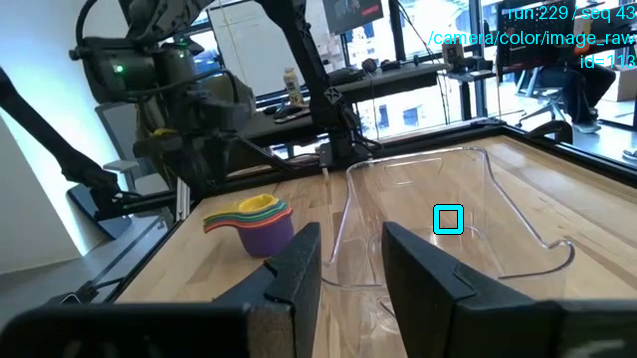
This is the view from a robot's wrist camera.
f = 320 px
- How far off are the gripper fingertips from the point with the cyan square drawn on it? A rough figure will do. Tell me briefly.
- I estimate 388 mm.
